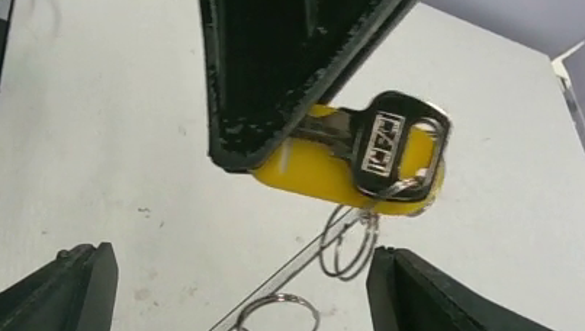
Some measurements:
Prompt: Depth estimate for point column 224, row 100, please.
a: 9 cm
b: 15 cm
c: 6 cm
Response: b

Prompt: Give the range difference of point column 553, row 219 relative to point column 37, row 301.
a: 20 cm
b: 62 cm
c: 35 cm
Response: b

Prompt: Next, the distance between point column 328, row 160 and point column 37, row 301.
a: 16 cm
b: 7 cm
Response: b

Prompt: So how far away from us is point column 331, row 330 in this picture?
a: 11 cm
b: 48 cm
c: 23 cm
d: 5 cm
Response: b

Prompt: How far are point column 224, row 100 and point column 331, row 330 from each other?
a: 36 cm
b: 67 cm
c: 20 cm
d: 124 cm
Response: a

